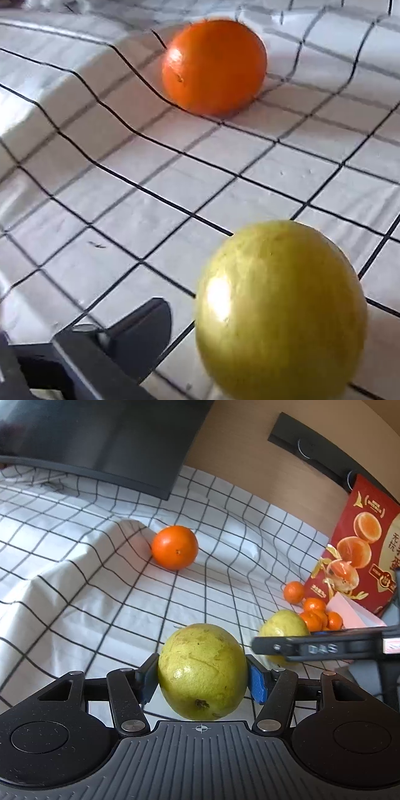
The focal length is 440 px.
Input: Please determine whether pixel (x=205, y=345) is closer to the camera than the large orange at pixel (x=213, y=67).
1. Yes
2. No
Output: 1
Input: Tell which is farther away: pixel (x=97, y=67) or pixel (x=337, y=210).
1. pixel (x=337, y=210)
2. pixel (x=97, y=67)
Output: 2
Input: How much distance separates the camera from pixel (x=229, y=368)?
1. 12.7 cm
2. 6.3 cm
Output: 1
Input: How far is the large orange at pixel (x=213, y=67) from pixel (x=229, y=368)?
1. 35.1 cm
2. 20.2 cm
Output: 2
